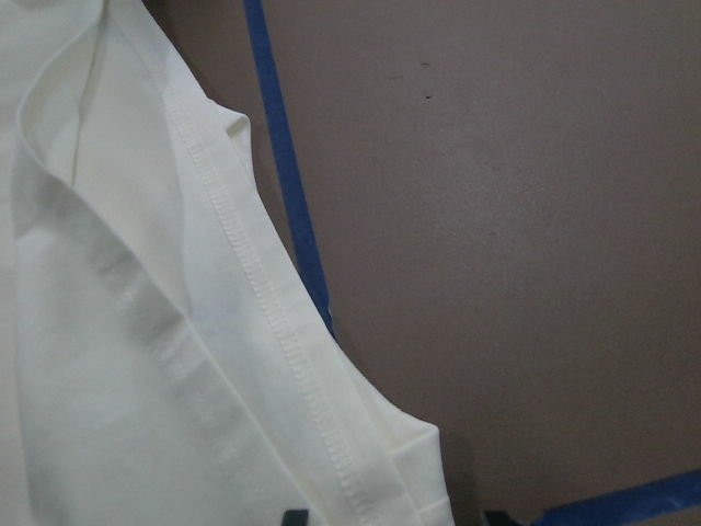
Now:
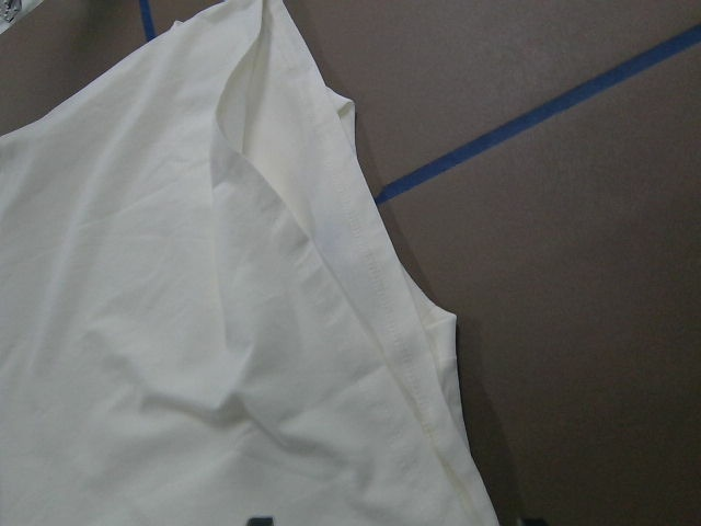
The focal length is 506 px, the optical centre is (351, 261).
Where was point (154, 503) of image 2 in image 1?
out of view
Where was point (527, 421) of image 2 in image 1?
out of view
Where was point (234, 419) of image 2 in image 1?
out of view
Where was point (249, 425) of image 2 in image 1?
out of view
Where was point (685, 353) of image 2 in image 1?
out of view
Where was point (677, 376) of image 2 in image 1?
out of view
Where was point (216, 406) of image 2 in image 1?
out of view
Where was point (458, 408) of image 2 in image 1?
out of view
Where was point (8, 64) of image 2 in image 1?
out of view
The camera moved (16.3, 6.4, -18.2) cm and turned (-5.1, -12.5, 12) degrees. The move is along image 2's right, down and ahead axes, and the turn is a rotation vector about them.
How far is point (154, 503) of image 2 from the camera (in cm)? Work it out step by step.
Same point in image 1: out of view, so can't triangulate
Depth ≈ 31.6 cm
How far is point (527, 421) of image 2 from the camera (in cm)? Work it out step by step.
Same point in image 1: out of view, so can't triangulate
Depth ≈ 25.4 cm
